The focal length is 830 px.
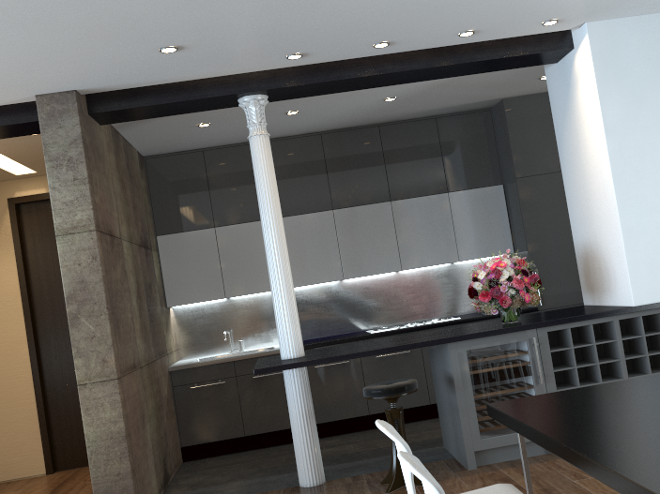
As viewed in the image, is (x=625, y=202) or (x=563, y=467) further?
(x=625, y=202)

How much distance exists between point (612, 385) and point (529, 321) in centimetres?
206

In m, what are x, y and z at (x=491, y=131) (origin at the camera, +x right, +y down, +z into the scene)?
(1.67, -1.19, 8.59)

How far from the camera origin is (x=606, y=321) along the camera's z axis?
5.86 metres

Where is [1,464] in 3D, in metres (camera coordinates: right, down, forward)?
(-3.27, 2.17, 8.35)

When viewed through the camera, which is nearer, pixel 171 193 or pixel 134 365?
pixel 134 365

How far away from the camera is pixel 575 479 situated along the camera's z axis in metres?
5.07

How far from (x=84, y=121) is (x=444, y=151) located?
397cm

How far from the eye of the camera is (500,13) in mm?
5414

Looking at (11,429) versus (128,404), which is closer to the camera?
(128,404)

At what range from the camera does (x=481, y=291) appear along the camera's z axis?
630 centimetres

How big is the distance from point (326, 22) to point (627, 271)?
2.74m

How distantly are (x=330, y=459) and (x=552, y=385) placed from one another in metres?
2.04

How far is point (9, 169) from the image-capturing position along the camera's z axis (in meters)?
8.18

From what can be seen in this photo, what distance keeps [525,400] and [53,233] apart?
20.0 feet

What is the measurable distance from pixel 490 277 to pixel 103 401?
2.87 m

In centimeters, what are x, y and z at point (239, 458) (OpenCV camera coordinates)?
(-82, 193, 756)

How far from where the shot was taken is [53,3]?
4149mm

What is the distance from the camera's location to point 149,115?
630 centimetres

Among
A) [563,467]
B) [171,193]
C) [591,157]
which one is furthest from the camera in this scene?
[171,193]

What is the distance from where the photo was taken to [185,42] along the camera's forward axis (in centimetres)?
505

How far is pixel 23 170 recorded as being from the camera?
8.37 m

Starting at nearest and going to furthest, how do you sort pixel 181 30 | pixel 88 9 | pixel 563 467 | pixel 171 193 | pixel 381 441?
pixel 88 9 → pixel 181 30 → pixel 563 467 → pixel 381 441 → pixel 171 193
